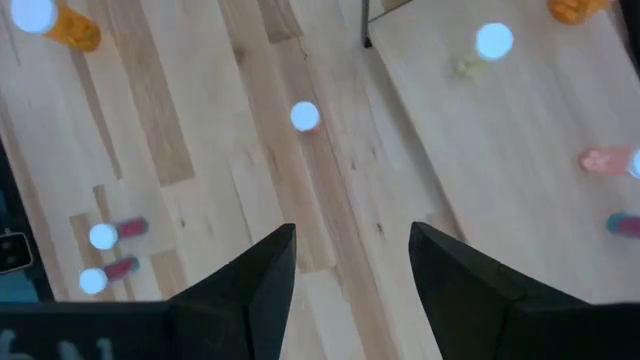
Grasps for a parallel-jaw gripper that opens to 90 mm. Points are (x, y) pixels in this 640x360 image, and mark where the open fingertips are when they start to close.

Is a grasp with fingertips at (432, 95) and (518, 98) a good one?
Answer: No

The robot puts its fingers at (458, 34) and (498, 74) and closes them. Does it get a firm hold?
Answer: Yes

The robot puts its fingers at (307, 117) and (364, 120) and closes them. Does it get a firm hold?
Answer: No

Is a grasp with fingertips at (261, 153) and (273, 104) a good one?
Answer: No

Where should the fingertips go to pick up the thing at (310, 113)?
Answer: [[293, 136], [325, 104]]

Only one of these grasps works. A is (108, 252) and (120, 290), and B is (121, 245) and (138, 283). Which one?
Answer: A

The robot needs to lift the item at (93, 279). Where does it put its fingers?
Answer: [[104, 253], [120, 291]]

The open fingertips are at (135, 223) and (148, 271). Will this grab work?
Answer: No

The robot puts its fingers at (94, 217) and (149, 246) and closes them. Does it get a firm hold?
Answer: Yes

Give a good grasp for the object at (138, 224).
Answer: [[115, 211], [127, 251]]

